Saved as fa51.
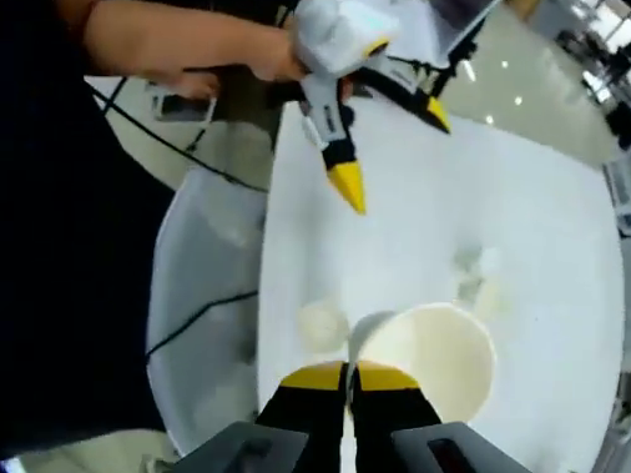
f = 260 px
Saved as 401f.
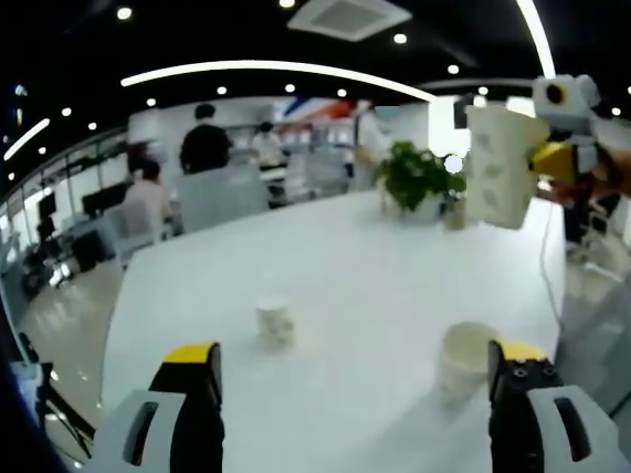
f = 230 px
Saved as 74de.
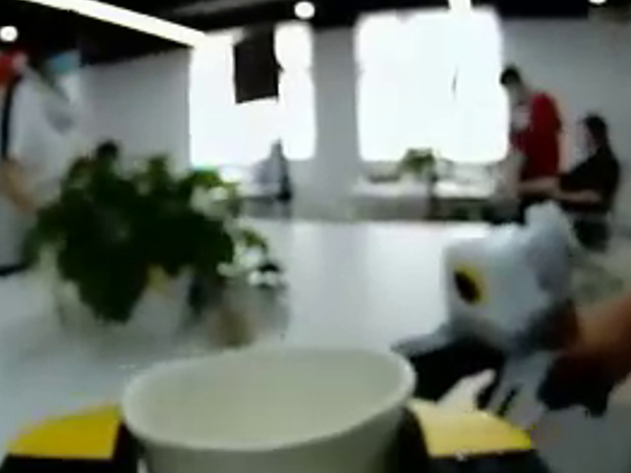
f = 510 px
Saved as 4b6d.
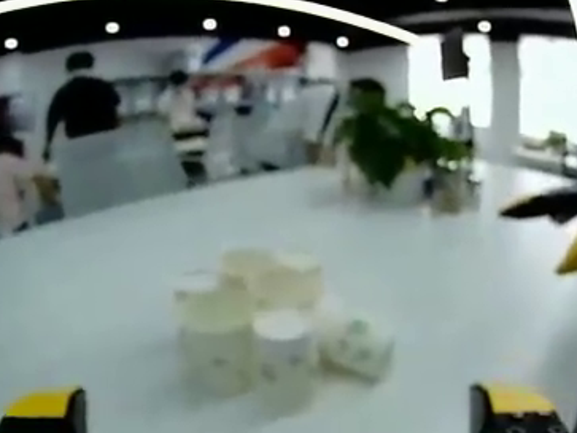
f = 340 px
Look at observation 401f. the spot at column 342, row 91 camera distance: 207 in
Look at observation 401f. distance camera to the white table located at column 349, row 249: 27 in
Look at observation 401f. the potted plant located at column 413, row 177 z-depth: 29 in
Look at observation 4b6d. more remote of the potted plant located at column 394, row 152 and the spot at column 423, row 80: the spot at column 423, row 80
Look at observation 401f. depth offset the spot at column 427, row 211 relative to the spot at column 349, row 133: -186 in
